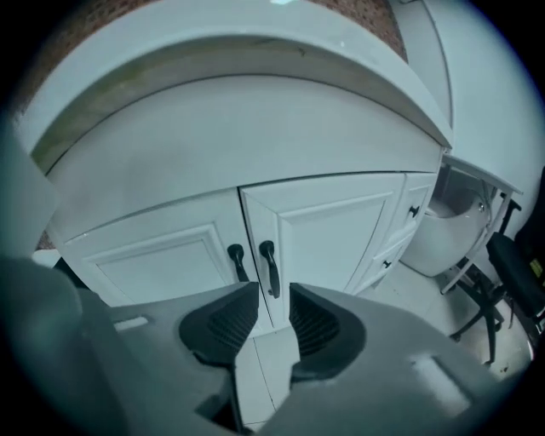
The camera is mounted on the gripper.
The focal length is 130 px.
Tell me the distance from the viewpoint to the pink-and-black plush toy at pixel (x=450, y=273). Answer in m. I can't find the pink-and-black plush toy in this picture.
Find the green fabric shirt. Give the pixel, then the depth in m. I'd need a view that shows the green fabric shirt, and this one doesn't.
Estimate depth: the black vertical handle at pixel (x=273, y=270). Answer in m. 0.153 metres, roughly.
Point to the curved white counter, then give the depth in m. (x=256, y=128), 0.089 metres
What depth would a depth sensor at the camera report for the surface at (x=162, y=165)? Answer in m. I'd estimate 0.081 metres.
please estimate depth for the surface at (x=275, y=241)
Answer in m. The depth is 0.153 metres.
